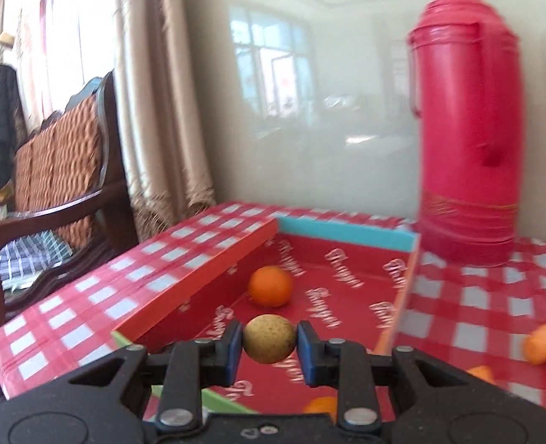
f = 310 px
Operator: Need the closer of the small round yellow-brown fruit at (269, 338) and the point at (525, 329) to the camera.
Robot: the small round yellow-brown fruit at (269, 338)
Operator: Need the closer of the point at (251, 408) and the red cardboard box at (345, 288) to the camera.
Robot: the point at (251, 408)
Operator: Need the closer of the point at (251, 38) and the small orange at (270, 286) to the camera.
Robot: the small orange at (270, 286)
Operator: Need the closer of the tall red thermos flask at (471, 124) and the point at (53, 118) to the camera.
Robot: the tall red thermos flask at (471, 124)
Operator: Need the closer of the point at (164, 185) and the worktop at (508, 305) to the camera.
Robot: the worktop at (508, 305)
Operator: What's the length of the vector from the worktop at (508, 305) to the point at (164, 185) (centimetres)? No need to be exact.
Robot: 65 centimeters
Operator: For the point at (434, 210) and the point at (155, 318), how much farther from the camera is the first (centimetres)? No need to be exact.
Robot: 13 centimeters
